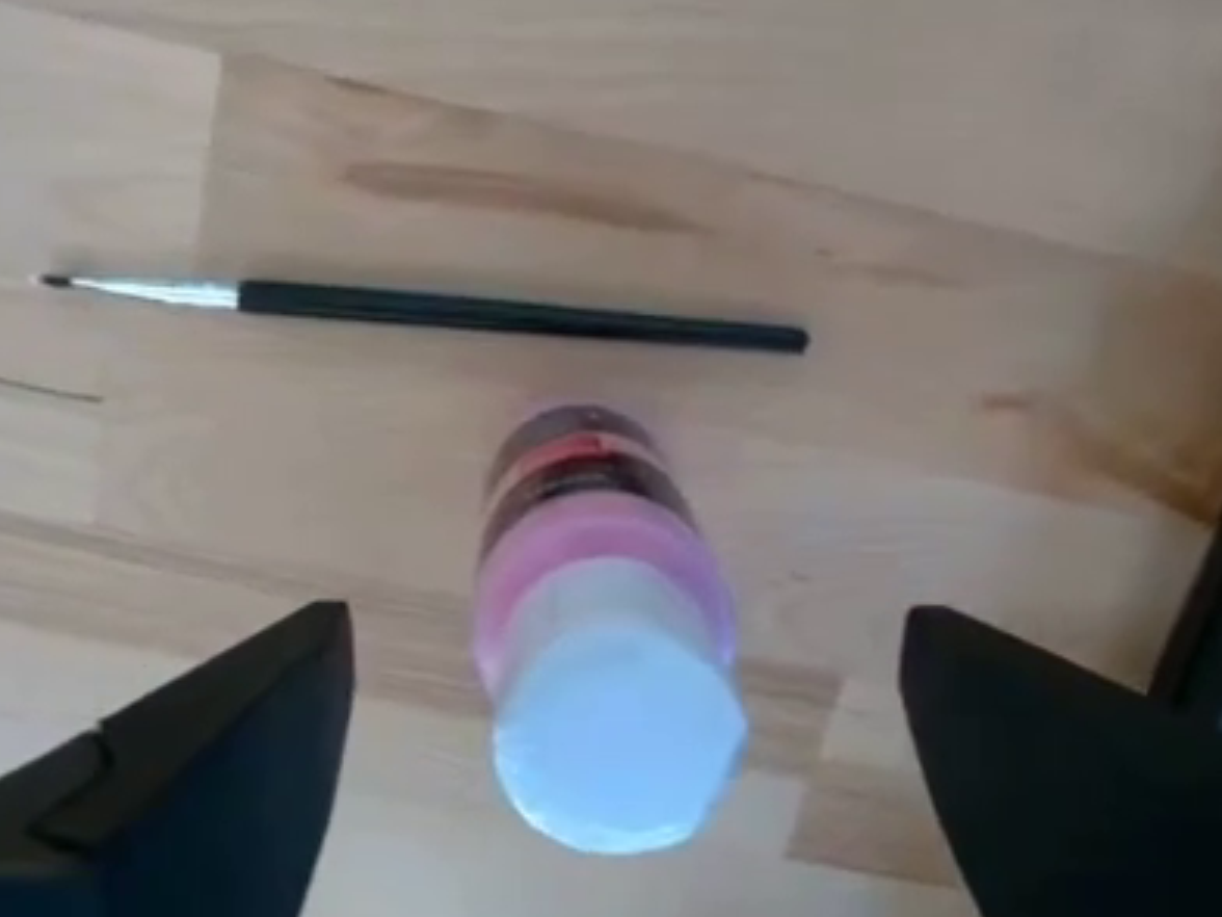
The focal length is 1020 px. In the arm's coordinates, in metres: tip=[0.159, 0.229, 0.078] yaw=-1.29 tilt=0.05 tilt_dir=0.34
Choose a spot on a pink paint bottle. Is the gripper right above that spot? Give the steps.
Pink paint bottle: at (609, 656)
Spot straight below the gripper: (642, 647)
Error right in the picture ≈ -0.004 m
Error up in the picture ≈ 0.002 m
Picture right, in the arm's axes = (cos(yaw), sin(yaw)) = (cos(-1.29), sin(-1.29)) = (0.277, -0.961)
Picture up, in the arm's axes = (-sin(yaw), cos(yaw)) = (0.961, 0.277)
Move = error right × picture right + error up × picture up = -0.004 × (0.277, -0.961) + 0.002 × (0.961, 0.277) = (0.001, 0.004) m
Goal = tip + move = (0.159, 0.229) + (0.001, 0.004) = (0.160, 0.233) m
Length of the move = √(0.001² + 0.004²) = 0.004 m
Lined up (within 0.02 m)? 0.004 < 0.02, so yes
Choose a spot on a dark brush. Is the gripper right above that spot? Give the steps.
Dark brush: at (459, 310)
Spot straight below the gripper: (642, 647)
Error right in the picture ≈ -0.027 m
Error up in the picture ≈ 0.023 m
Picture right, in the arm's axes = (cos(yaw), sin(yaw)) = (cos(-1.29), sin(-1.29)) = (0.277, -0.961)
Picture up, in the arm's axes = (-sin(yaw), cos(yaw)) = (0.961, 0.277)
Move = error right × picture right + error up × picture up = -0.027 × (0.277, -0.961) + 0.023 × (0.961, 0.277) = (0.015, 0.032) m
Goal = tip + move = (0.159, 0.229) + (0.015, 0.032) = (0.174, 0.261) m
Length of the move = √(0.015² + 0.032²) = 0.035 m
Lined up (within 0.02 m)? 0.035 ≥ 0.02, so no
